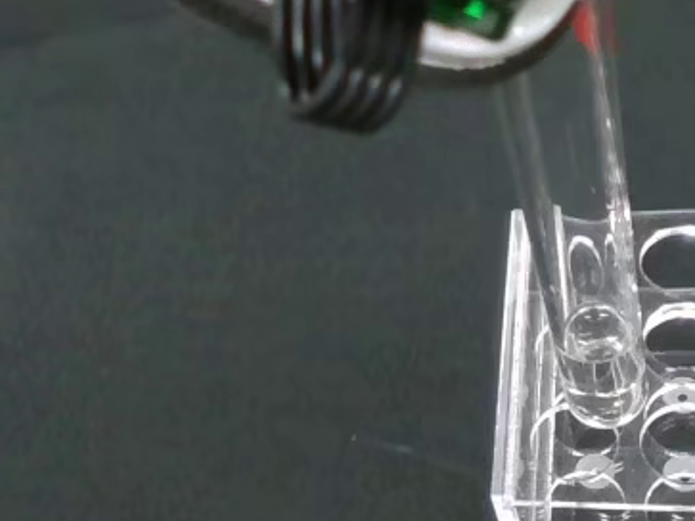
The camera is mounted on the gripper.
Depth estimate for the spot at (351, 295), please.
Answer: roughly 387 millimetres
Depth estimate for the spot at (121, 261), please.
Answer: roughly 422 millimetres
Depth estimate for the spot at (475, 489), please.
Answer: roughly 336 millimetres
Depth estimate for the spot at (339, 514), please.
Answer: roughly 343 millimetres
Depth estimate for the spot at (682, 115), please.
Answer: roughly 394 millimetres
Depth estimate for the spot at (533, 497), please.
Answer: roughly 276 millimetres
